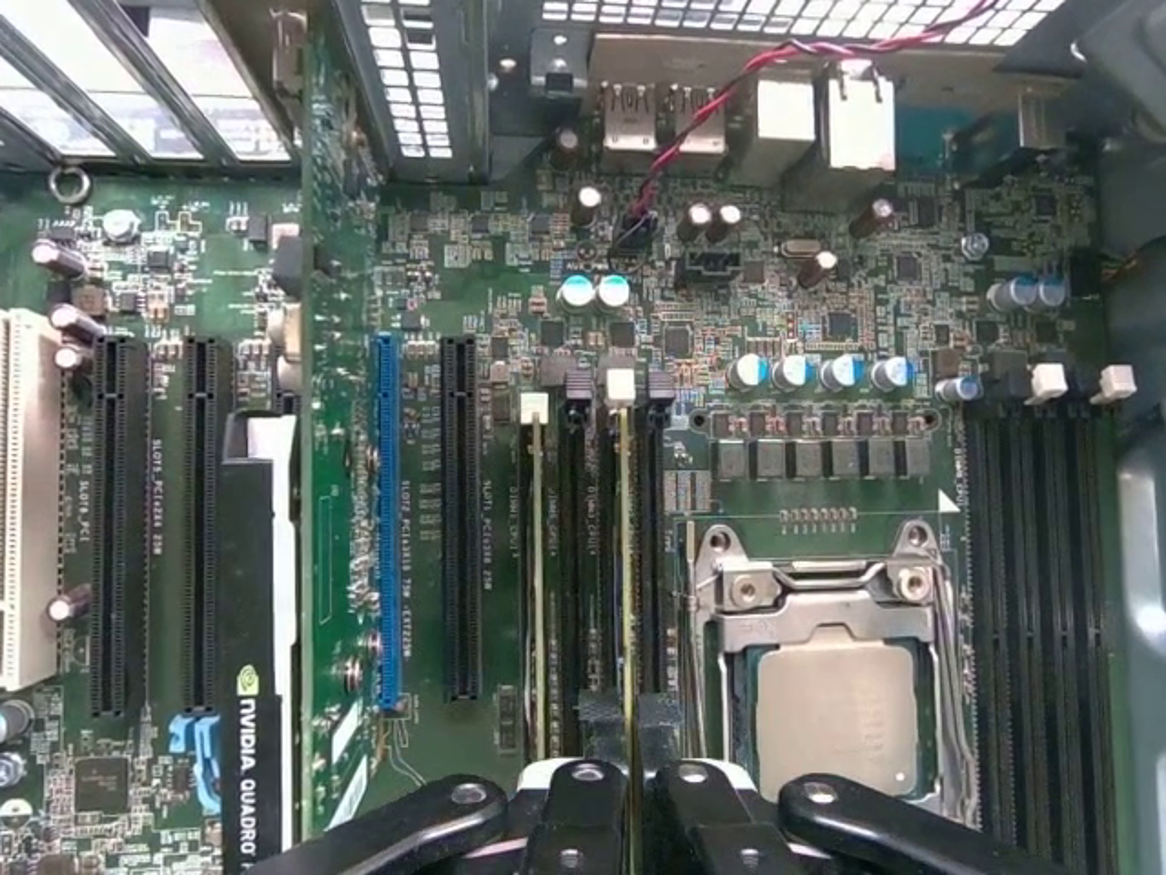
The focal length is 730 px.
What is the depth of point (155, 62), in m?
0.137
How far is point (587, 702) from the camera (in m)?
0.152
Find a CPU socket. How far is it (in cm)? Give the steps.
Location: (840, 704)
Edges: (690, 677), (958, 670)
Apparent span = sqrt((958 - 690)^2 + (677 - 670)^2) = 268 px
Physical span ≈ 7.5 cm
Distance = focal length * physical span / apparent span = 730 * 7.5 / 268 = 20.4 cm
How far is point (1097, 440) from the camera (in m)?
0.206
